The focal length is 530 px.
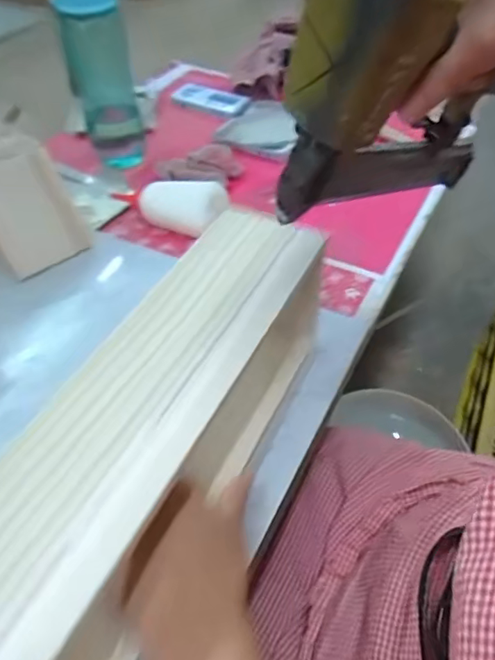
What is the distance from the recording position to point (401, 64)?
0.874ft

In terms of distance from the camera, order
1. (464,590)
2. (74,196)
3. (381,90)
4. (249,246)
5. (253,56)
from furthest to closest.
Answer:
(253,56)
(74,196)
(249,246)
(381,90)
(464,590)

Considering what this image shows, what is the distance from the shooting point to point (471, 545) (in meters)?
0.202

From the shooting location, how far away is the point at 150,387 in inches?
12.30

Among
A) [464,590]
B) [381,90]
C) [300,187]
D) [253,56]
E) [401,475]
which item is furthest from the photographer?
[253,56]

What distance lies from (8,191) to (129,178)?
19.8 cm

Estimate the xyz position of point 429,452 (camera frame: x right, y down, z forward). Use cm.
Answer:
(18.0, 12.2, 51.2)

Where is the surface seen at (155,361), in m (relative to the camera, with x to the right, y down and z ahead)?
(-0.056, 0.020, 0.326)

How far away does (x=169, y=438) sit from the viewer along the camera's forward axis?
28.8cm

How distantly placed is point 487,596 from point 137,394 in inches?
8.04

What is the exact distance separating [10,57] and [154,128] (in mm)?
351

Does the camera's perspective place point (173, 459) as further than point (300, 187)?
No

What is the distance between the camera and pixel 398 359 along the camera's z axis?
1369 mm

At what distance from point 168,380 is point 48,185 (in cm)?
37.4

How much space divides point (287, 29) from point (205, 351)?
34.34 inches

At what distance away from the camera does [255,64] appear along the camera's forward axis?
3.152ft

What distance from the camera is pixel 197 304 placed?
0.362 m

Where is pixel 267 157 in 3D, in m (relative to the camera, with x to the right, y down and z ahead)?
(0.030, -0.249, 0.771)

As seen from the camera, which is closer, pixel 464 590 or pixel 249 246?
pixel 464 590

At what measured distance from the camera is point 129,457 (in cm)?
28.1

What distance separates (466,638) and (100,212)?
0.622m

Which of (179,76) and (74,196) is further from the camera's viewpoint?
(179,76)

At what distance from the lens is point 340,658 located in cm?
35.1
